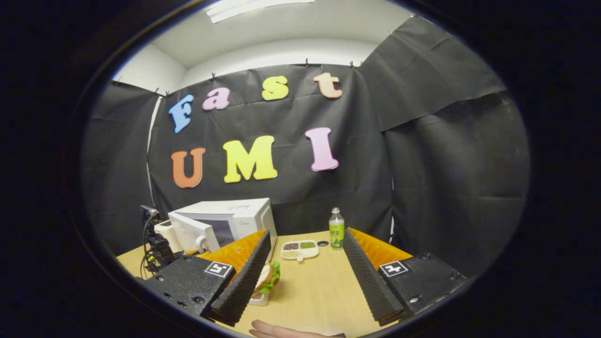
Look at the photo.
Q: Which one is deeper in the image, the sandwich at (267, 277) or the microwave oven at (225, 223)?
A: microwave oven
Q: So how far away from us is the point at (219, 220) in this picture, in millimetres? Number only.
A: 472
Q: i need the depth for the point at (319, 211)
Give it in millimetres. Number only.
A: 863
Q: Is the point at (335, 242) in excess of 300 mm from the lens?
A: yes
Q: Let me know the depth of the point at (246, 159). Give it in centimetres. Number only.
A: 88.7
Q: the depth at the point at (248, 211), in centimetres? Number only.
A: 49.0
